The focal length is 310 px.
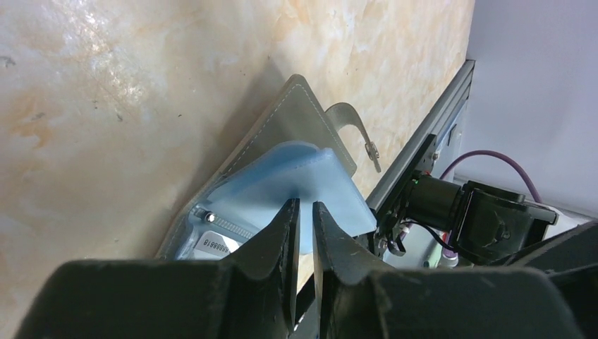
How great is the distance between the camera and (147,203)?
121 millimetres

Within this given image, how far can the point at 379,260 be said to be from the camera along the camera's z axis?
0.253ft

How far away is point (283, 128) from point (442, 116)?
39.7 cm

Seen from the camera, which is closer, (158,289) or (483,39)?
(158,289)

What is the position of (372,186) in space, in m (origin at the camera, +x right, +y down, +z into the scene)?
(0.072, 0.018, 0.320)

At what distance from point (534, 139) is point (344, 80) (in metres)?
0.546

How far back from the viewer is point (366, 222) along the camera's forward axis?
174 mm

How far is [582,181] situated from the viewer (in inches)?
22.24

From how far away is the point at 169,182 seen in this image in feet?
0.414

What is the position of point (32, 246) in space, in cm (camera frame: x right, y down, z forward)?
(-8.5, 2.4, 9.4)

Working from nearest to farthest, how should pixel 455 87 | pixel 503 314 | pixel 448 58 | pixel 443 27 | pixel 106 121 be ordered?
pixel 503 314
pixel 106 121
pixel 443 27
pixel 448 58
pixel 455 87

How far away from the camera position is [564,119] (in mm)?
522

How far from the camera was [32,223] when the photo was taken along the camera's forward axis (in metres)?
0.092

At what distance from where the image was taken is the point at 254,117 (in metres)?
0.154

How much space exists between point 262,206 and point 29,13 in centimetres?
10.0

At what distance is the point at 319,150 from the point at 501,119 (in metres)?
0.598

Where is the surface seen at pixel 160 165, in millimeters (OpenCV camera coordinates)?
(-57, -2, 121)

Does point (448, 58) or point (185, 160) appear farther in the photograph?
point (448, 58)

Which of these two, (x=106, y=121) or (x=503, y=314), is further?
(x=106, y=121)

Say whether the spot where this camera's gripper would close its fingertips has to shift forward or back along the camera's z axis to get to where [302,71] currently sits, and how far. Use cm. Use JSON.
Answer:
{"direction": "forward", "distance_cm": 2.4}

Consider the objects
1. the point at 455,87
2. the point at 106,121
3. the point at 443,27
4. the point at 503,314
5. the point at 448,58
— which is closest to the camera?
the point at 503,314

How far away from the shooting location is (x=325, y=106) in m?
0.203

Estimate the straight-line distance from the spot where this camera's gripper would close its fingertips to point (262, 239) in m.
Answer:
0.057

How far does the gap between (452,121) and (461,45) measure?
5.33 inches

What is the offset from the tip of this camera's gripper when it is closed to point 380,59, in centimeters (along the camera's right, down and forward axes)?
(6.2, -10.9, 9.8)

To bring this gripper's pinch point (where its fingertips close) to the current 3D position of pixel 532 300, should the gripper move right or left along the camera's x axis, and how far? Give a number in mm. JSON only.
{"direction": "right", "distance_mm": 23}

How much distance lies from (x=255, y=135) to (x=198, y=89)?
3.5cm
